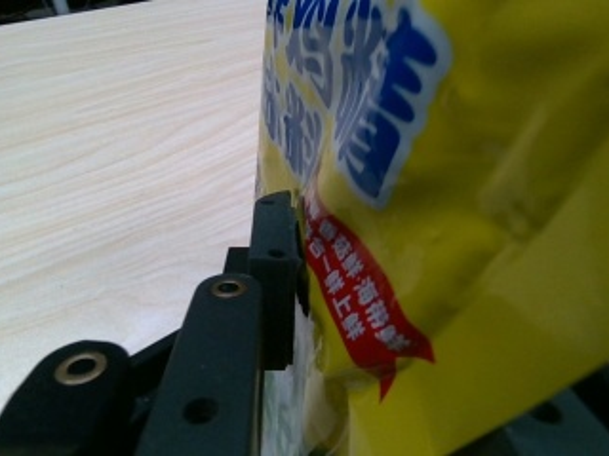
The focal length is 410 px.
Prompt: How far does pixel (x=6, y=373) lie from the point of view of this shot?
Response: 170 mm.

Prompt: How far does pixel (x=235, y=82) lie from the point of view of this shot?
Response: 340 mm.

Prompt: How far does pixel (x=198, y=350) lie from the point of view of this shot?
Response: 63 mm.

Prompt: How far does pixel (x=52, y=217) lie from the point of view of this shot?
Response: 228 mm.

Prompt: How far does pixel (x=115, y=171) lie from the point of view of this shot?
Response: 257 mm.

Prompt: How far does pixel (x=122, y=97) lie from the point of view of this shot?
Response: 312 mm.

